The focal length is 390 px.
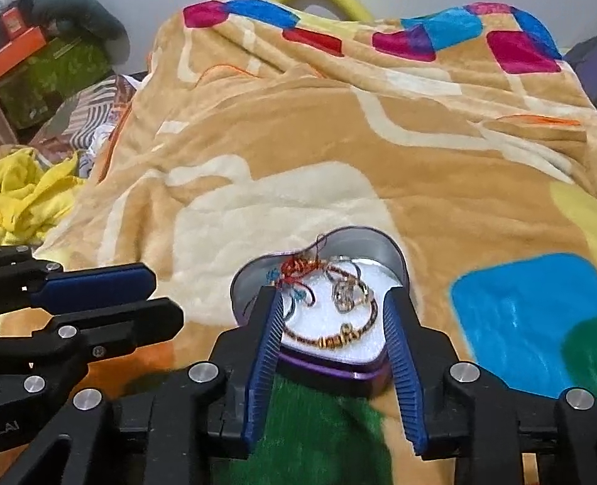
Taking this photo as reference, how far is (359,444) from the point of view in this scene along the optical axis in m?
0.17

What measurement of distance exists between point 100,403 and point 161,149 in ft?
1.24

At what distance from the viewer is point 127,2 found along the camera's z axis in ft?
4.49

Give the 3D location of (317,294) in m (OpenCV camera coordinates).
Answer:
(0.011, 0.030, 0.226)

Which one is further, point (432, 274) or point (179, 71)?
point (179, 71)

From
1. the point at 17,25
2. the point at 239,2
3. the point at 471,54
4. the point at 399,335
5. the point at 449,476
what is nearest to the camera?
the point at 399,335

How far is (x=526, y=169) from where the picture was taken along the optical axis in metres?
0.28

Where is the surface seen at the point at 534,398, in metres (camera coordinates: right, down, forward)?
(0.051, 0.036, 0.070)

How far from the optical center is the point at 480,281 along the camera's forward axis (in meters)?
0.22

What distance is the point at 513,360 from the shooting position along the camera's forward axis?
0.18 meters

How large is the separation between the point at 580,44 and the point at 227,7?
1.22 m

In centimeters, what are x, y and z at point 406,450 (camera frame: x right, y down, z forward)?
(4.9, 10.0, 16.0)

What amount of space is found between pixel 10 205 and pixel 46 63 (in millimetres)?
1121

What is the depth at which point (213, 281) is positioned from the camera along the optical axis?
0.894 feet

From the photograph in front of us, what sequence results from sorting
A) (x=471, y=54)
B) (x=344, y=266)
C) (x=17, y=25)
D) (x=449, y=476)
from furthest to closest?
(x=17, y=25)
(x=471, y=54)
(x=344, y=266)
(x=449, y=476)

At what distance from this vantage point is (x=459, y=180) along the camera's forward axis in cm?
28.3

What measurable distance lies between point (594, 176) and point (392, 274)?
1.067 feet

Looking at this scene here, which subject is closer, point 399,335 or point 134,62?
point 399,335

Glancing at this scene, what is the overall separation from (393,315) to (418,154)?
23.0 centimetres

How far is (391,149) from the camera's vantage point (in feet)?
1.02

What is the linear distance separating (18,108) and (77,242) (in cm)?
163.7

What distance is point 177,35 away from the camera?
2.069 ft

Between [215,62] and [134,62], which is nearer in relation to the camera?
[215,62]
